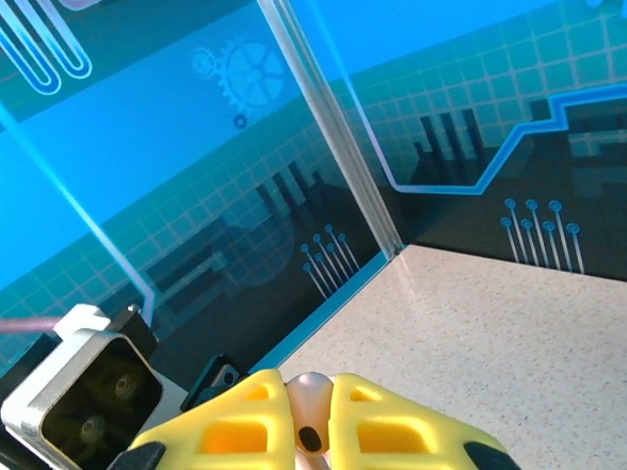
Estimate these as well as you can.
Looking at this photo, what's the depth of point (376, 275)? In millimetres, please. Its depth is about 930 mm.
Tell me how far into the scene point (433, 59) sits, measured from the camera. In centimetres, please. Estimated at 64 cm.
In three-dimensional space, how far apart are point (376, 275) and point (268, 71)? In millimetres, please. Around 483 mm.
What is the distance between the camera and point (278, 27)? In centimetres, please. Estimated at 81 cm.
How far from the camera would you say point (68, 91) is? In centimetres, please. The camera is 65 cm from point (68, 91).
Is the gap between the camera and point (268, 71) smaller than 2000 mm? yes
